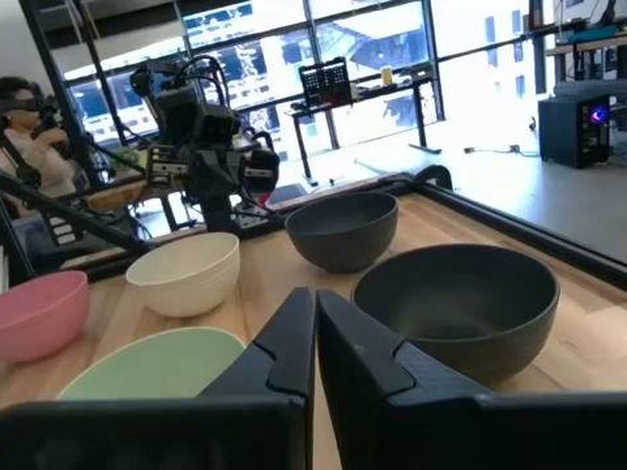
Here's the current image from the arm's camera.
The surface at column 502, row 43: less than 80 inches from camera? No
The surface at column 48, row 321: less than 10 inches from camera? No
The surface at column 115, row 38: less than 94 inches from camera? No
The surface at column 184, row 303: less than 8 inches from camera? No
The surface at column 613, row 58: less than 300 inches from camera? Yes
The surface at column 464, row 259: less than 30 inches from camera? Yes
